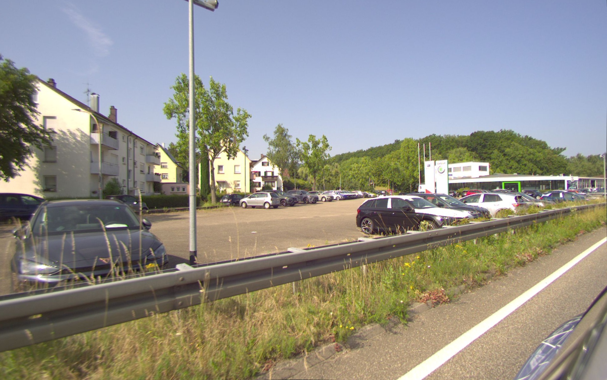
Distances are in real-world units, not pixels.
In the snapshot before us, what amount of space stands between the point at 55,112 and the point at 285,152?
24.4 meters

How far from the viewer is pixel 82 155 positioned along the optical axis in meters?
30.2

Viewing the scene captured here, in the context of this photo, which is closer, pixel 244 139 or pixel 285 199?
pixel 244 139

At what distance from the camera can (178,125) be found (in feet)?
95.7

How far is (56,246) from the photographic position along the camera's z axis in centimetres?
392

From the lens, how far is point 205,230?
1289cm

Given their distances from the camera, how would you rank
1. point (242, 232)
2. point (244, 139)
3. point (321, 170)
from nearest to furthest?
1. point (242, 232)
2. point (244, 139)
3. point (321, 170)

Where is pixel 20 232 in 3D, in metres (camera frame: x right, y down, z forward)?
(-3.92, 0.63, 4.41)

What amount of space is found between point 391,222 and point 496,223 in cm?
472

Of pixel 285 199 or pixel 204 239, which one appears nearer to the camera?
pixel 204 239

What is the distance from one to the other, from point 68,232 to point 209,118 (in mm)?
25204

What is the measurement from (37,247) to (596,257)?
1020 centimetres

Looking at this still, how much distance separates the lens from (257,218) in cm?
1792

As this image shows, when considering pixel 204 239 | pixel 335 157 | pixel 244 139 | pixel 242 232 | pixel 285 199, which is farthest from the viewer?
pixel 335 157

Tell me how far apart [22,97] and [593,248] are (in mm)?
34182

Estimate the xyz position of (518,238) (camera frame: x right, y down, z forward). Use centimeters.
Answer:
(534, 122, 767)

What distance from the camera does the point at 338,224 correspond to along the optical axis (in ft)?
49.1

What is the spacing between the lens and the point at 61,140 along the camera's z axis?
29.9 m

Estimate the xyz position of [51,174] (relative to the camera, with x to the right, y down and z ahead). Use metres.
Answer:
(-23.42, -1.13, 29.67)

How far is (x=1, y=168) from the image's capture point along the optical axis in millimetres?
22969

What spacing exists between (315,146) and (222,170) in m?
17.7

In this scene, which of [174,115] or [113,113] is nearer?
[174,115]

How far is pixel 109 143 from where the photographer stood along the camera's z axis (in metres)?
32.3
